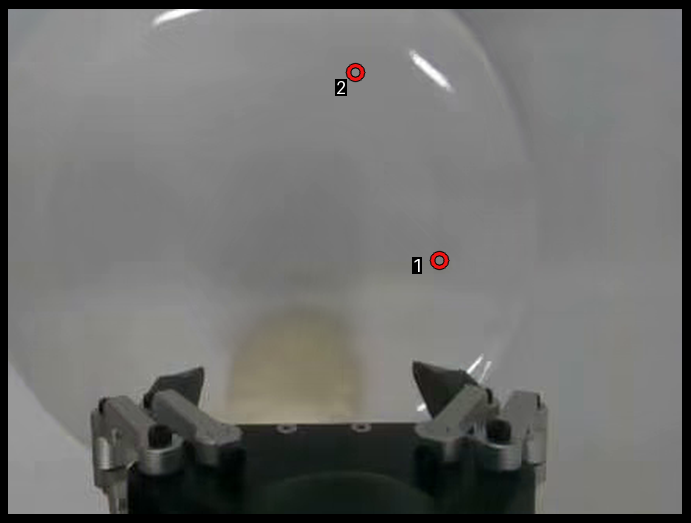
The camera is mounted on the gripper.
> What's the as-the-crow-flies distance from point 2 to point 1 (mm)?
125 millimeters
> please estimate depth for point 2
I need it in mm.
301 millimeters
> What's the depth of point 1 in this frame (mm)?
330 millimeters
